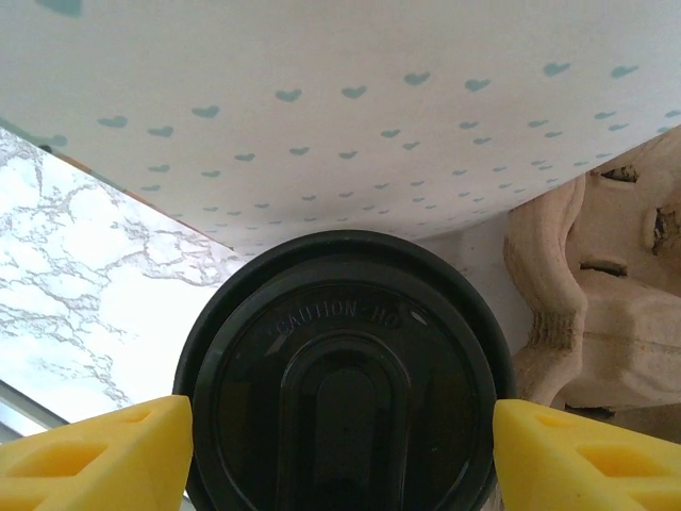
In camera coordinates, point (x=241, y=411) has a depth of 3.7 inches.
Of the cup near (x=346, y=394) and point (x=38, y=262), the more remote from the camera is point (x=38, y=262).
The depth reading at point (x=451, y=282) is 4.1 inches.
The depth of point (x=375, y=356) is 3.7 inches.
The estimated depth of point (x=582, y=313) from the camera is 5.9 inches.
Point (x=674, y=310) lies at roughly 6.0 inches from the camera.
